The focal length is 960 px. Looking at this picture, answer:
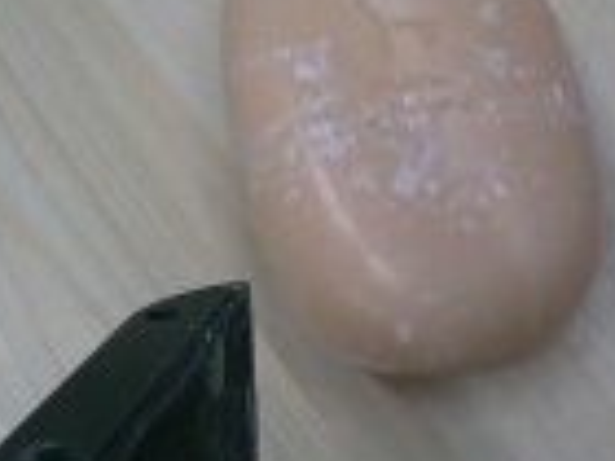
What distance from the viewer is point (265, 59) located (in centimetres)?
16.0

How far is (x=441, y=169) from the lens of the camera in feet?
0.483

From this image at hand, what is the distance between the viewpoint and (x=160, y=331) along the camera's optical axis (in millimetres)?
88

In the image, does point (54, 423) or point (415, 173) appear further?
point (415, 173)

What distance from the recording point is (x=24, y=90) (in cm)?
19.0

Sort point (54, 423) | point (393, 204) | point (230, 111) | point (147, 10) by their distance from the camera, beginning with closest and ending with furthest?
point (54, 423) < point (393, 204) < point (230, 111) < point (147, 10)

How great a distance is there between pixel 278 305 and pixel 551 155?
0.055 m

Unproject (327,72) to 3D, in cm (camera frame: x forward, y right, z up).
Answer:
(15.6, 0.4, 2.5)

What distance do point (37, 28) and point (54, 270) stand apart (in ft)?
0.161

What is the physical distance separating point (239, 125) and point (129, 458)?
0.097 m

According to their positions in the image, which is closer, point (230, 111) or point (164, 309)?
point (164, 309)

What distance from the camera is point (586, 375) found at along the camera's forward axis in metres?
0.161

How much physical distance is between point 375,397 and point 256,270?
0.102 ft

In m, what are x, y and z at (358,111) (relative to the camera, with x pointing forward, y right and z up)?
(0.152, 0.008, 0.019)

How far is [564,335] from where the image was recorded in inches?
6.45

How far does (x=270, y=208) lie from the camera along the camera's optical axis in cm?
15.4

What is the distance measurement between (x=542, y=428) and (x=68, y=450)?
10.6 centimetres

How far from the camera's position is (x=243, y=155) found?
162mm

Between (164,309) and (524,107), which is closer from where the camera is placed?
(164,309)

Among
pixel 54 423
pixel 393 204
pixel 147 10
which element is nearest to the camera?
pixel 54 423

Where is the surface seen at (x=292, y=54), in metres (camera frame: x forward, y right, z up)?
(0.158, -0.002, 0.028)

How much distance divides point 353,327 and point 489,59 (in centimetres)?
4.9

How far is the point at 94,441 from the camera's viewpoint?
0.071m
